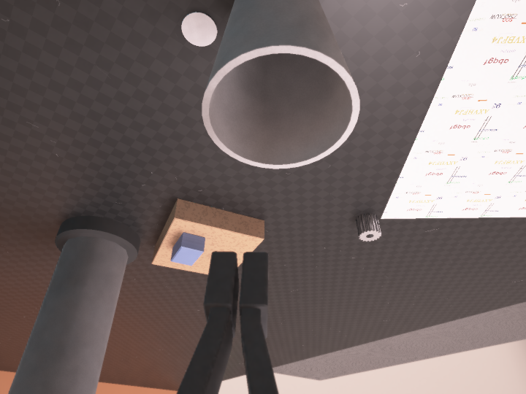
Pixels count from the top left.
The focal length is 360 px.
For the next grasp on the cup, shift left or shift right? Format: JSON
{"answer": "right"}
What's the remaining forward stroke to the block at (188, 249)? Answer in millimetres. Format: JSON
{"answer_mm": 149}
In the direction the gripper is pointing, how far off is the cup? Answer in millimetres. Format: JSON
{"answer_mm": 112}
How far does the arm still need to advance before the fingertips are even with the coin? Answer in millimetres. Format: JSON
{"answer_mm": 151}
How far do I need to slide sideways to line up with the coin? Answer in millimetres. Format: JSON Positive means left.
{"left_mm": 35}
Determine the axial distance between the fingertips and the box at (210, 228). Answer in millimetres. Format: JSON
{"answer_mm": 166}
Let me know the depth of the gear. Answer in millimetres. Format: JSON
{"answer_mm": 382}
